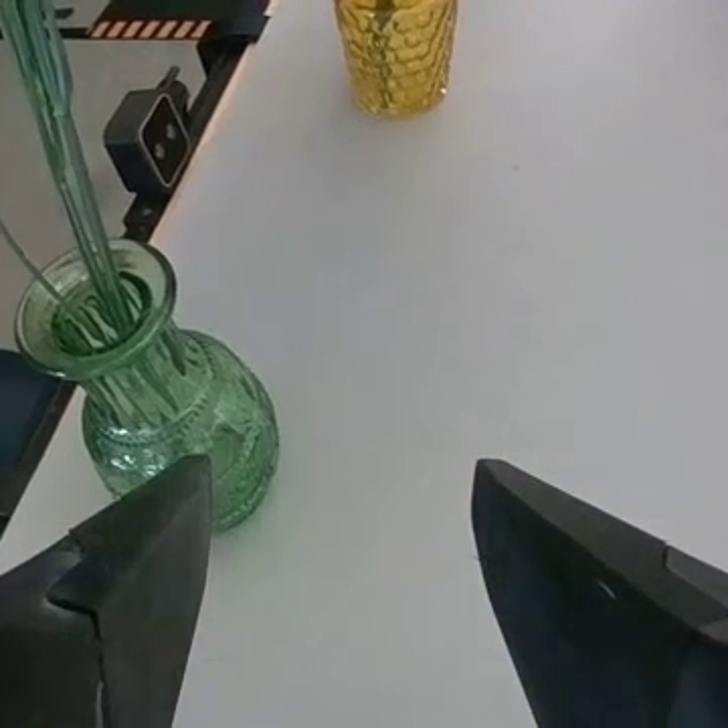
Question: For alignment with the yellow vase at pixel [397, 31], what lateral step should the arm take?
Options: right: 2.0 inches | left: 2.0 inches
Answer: right: 2.0 inches

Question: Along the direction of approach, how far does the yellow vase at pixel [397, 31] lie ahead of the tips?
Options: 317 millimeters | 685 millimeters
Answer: 317 millimeters

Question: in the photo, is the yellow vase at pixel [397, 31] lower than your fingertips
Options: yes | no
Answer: no

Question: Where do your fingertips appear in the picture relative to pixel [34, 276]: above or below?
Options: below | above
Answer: below

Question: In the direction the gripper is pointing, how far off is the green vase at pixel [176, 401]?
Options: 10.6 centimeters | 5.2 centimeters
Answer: 10.6 centimeters

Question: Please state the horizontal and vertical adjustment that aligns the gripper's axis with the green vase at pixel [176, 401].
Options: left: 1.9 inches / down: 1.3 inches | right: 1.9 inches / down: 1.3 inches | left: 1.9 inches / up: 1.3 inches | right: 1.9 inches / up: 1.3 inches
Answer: left: 1.9 inches / down: 1.3 inches

